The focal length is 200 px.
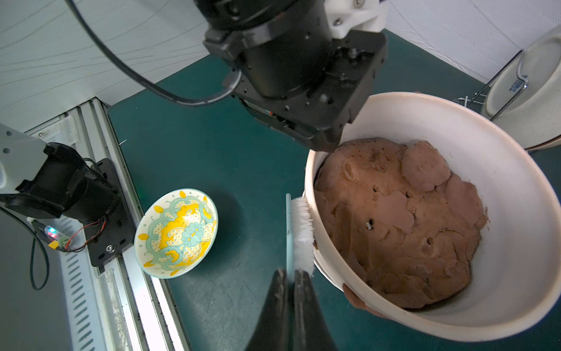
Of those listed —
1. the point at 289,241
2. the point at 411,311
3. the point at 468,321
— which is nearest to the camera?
the point at 289,241

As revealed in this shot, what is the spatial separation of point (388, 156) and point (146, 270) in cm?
35.8

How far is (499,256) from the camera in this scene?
0.624ft

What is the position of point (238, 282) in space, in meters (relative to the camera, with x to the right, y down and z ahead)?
(-0.071, 0.161, 0.310)

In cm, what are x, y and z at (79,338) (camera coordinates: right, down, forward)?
(-30.7, 23.3, 29.6)

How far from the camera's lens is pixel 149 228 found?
320 millimetres

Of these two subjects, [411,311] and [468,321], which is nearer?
[468,321]

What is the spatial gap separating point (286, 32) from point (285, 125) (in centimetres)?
5.6

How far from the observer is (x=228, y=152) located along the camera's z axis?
0.424 m

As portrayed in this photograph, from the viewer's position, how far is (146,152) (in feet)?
1.455

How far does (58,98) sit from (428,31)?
3.105ft

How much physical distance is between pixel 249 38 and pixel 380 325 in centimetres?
34.6

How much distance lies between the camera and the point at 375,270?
206 mm

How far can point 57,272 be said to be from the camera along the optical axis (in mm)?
342

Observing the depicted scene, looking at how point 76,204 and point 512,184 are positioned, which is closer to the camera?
point 512,184

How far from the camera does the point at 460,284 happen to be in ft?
0.637

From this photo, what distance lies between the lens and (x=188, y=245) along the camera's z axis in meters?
0.334
